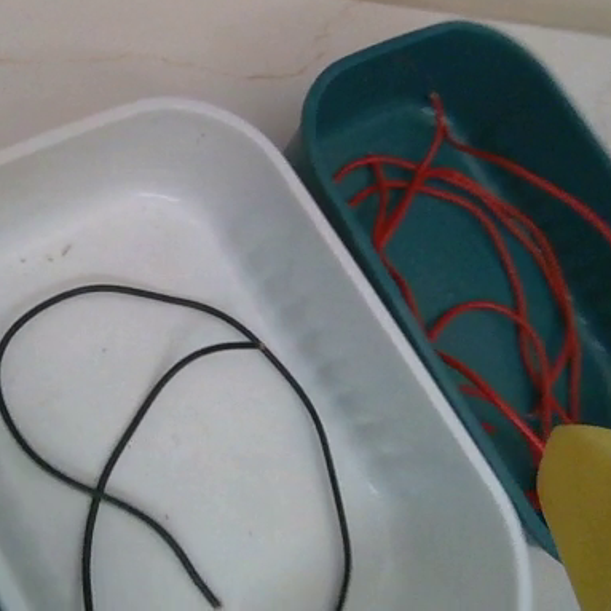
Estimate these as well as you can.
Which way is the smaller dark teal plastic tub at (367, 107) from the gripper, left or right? My answer: right.
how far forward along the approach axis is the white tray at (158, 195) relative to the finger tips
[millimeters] The white tray at (158, 195): 203 millimeters.
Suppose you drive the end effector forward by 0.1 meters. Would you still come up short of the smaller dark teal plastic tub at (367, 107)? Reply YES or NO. YES
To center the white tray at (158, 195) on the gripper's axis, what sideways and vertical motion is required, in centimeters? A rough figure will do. Shift 3 centimeters left and 4 centimeters down.
